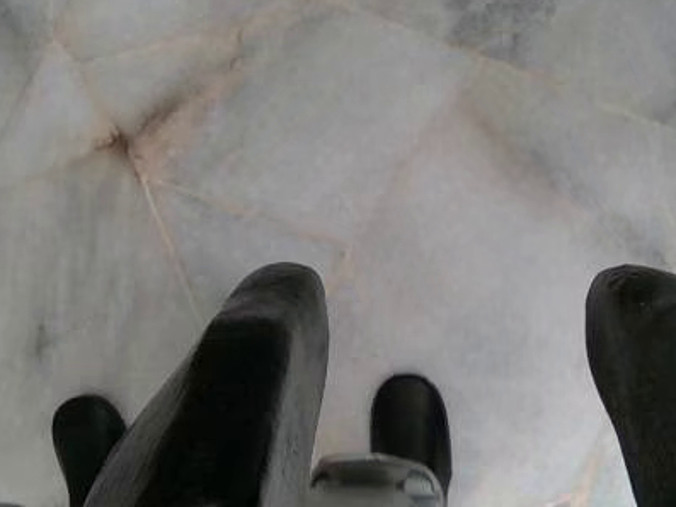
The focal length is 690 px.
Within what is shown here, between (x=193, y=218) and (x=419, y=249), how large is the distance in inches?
9.01

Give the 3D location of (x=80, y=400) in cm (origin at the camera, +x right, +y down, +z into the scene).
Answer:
(-25.3, 14.5, 66.8)

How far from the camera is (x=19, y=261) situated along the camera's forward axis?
70.5cm

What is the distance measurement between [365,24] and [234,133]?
0.17m

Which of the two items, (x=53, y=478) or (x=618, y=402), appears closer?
(x=618, y=402)

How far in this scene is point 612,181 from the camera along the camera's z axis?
0.65 m

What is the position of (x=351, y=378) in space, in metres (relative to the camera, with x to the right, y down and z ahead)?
(0.013, 0.120, 0.649)

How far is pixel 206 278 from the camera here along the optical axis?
678 mm

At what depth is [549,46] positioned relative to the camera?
0.67 m

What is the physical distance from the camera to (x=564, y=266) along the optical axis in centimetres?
64.1

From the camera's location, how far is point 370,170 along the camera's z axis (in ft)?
2.21

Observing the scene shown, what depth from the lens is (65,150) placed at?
2.349 ft

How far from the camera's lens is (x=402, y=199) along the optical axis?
0.67 m

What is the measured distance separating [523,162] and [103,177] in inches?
16.75

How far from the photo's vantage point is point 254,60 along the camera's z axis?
0.70m

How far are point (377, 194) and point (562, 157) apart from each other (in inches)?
7.22

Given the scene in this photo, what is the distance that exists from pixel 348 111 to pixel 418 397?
11.39 inches

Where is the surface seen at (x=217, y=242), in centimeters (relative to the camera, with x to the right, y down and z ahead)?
(-12.1, -1.1, 68.2)

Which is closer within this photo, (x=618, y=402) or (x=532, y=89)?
(x=618, y=402)

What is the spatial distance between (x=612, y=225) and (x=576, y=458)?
0.22 meters

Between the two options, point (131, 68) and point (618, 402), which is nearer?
point (618, 402)
